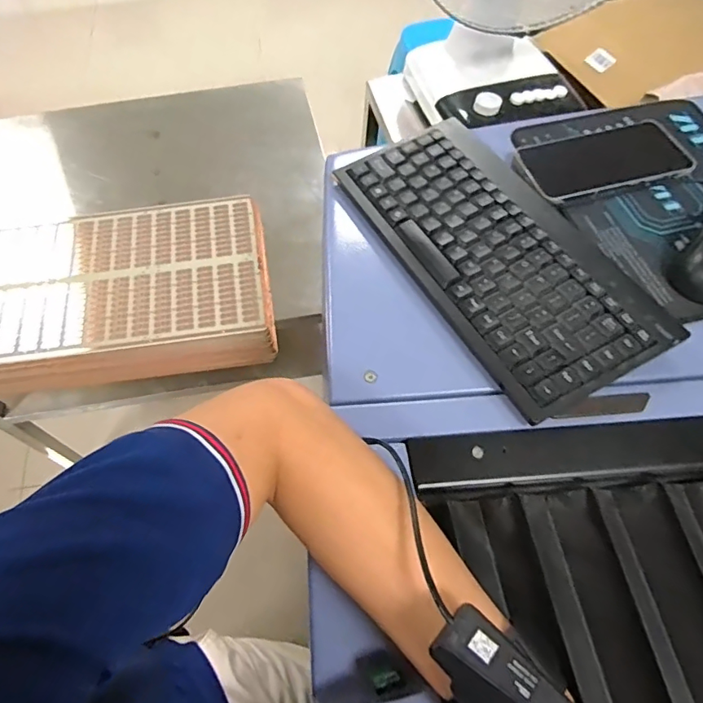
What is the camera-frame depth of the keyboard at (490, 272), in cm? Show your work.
Edge pixels: (414, 137), (615, 380)
Actual size parallel to the image plane ≈ 28.2 cm
Size in pixels = √((615 − 414)² + (380 − 137)²) = 315 px
Focal length ≈ 490 px
Depth = focal length × actual size / size in pixels = 490 × 28.2 / 315 = 43.9 cm
